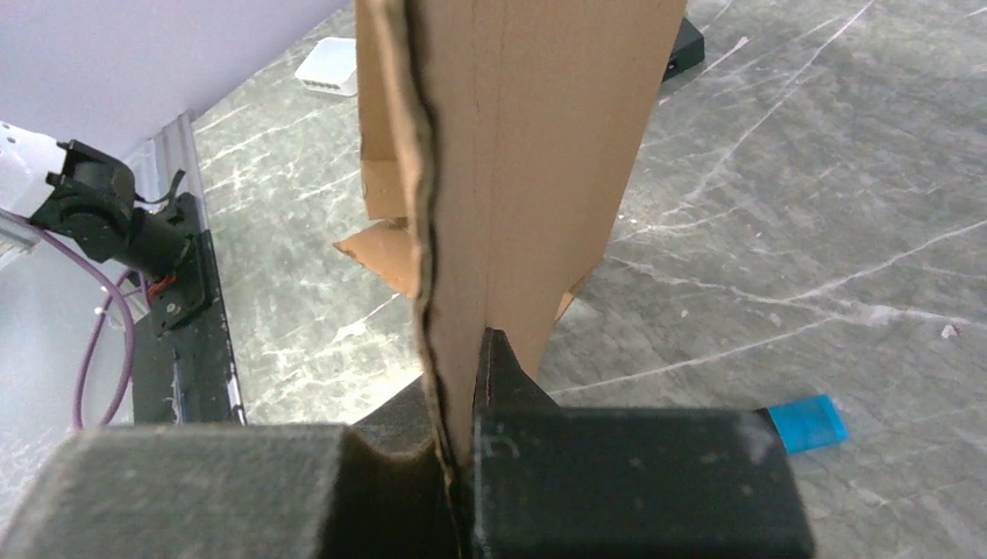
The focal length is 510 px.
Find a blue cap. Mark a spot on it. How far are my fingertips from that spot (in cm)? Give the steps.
Where the fingertips would meet: at (483, 340), depth: about 14.9 cm
Blue cap: at (807, 419), depth: about 27.2 cm
Ahead = object depth - fingertip depth = 27.2 - 14.9 = 12.3 cm
Right of the fingertips: about 17.1 cm
Down from the fingertips: about 5.9 cm
Straight-line distance = sqrt(ahead^2 + right^2 + down^2) = sqrt(12.3^2 + 17.1^2 + 5.9^2) = 21.9 cm
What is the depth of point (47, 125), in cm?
68.3
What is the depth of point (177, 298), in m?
0.54
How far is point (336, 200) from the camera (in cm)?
53.0
